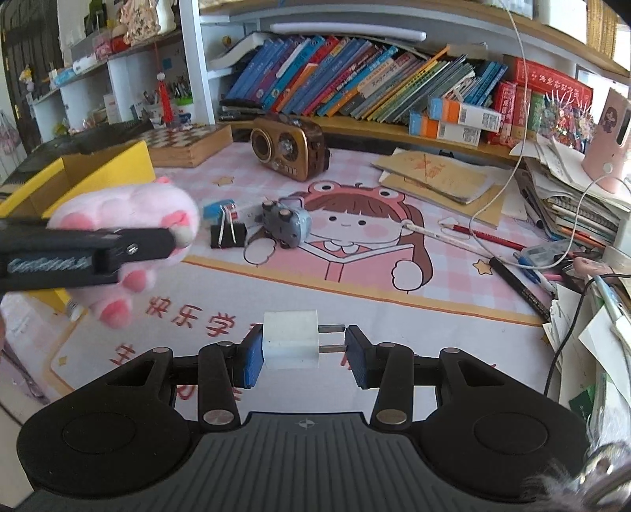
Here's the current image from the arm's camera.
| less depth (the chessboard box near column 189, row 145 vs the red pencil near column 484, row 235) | red pencil |
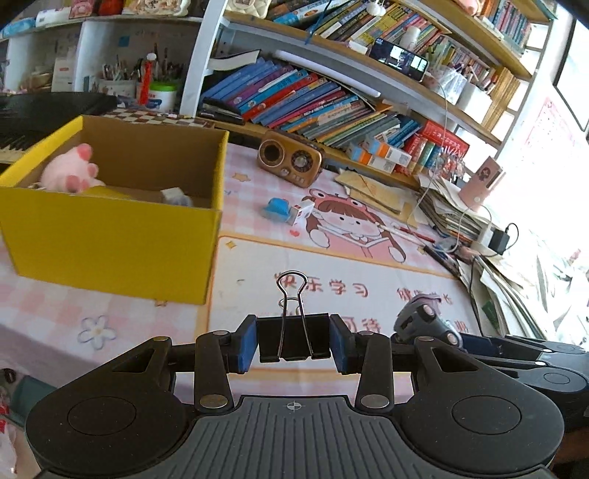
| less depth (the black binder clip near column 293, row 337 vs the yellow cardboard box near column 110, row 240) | black binder clip |
